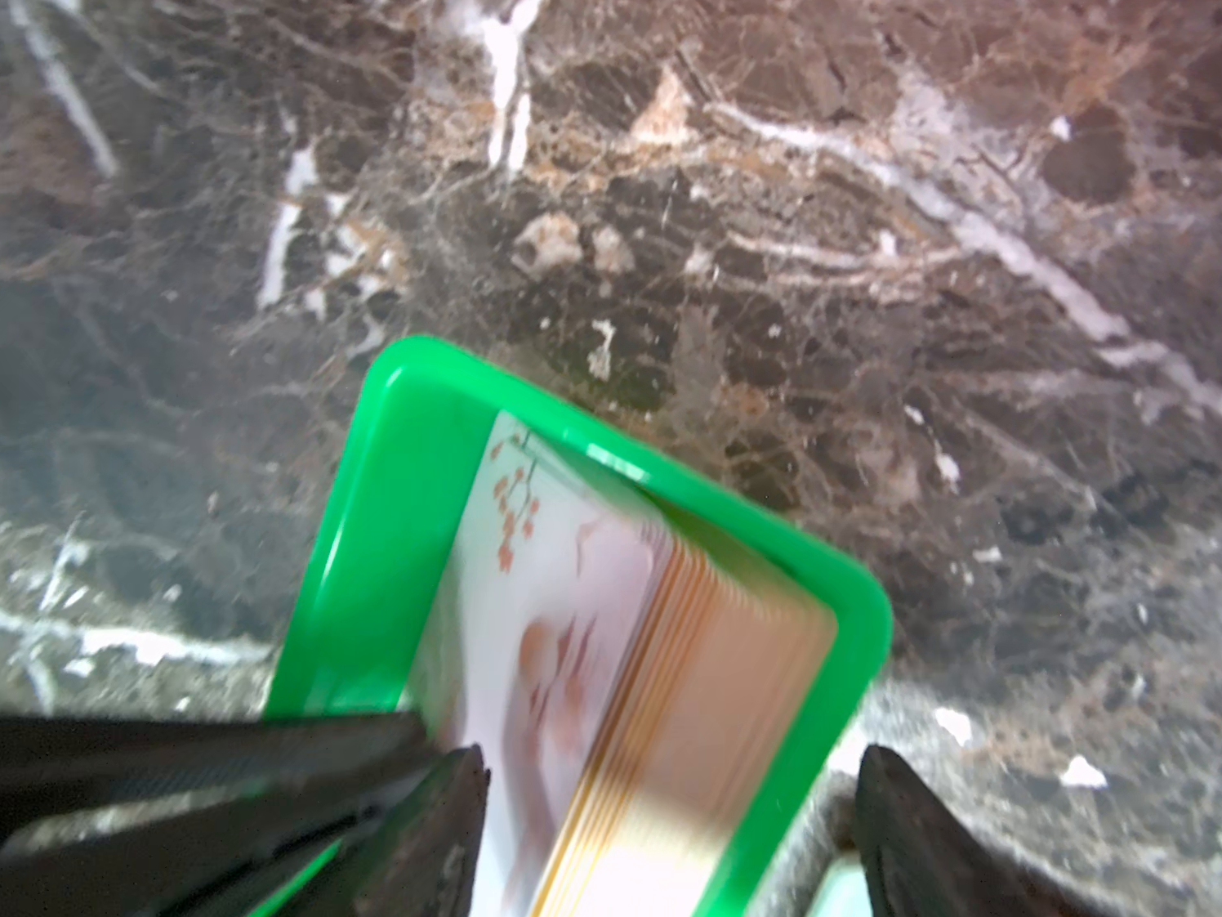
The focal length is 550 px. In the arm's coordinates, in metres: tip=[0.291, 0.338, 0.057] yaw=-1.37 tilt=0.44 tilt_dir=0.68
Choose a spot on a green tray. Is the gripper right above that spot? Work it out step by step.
Green tray: at (435, 396)
Where the gripper would land: (660, 780)
Gap right in the image ≈ -0.044 m
Gap up in the image ≈ 0.061 m
Image right, in the arm's axes = (cos(yaw), sin(yaw)) = (cos(-1.37), sin(-1.37)) = (0.199, -0.980)
Image up, in the arm's axes = (-sin(yaw), cos(yaw)) = (0.980, 0.199)
Move = gap right · image right + gap up · image up = -0.044 · (0.199, -0.980) + 0.061 · (0.980, 0.199) = (0.051, 0.055) m
New position = tip + move = (0.291, 0.338) + (0.051, 0.055) = (0.342, 0.393) m
Distance to move = √(0.051² + 0.055²) = 0.075 m
Lined up (within 0.02 m)? 0.075 ≥ 0.02, so no
